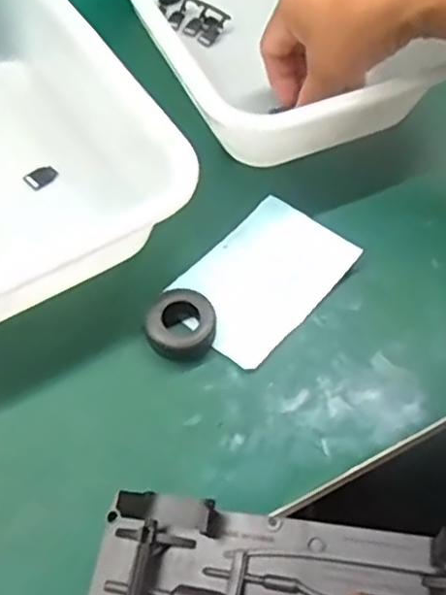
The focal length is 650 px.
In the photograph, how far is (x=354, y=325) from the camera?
36.2 cm

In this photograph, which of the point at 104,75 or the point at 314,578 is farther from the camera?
the point at 104,75

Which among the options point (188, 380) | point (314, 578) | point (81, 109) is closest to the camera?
point (314, 578)

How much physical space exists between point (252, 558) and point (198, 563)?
22 millimetres

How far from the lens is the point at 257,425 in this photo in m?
0.33

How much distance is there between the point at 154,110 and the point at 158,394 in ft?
0.51

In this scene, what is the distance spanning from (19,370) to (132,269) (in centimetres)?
8.4

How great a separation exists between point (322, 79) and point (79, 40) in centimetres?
15.0

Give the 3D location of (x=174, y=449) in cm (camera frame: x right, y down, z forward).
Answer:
(-2.4, 7.5, 31.8)

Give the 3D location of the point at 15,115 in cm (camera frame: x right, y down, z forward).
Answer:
(-14.0, -12.3, 44.0)

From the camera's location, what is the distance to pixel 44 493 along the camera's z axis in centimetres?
30.3

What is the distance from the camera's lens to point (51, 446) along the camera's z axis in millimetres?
315

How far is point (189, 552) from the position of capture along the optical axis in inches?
9.96

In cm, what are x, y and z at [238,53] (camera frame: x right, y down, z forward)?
(1.1, -17.9, 47.8)

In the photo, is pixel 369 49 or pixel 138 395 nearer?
pixel 138 395

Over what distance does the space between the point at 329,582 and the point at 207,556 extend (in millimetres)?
48

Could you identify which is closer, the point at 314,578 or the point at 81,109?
the point at 314,578

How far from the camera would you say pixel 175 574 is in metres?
0.25

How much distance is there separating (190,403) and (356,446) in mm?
87

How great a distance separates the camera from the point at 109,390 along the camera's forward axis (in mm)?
332

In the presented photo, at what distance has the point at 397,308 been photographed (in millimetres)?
372

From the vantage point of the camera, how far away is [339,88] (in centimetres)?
39.7

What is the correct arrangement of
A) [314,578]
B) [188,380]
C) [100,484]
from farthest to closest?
[188,380]
[100,484]
[314,578]
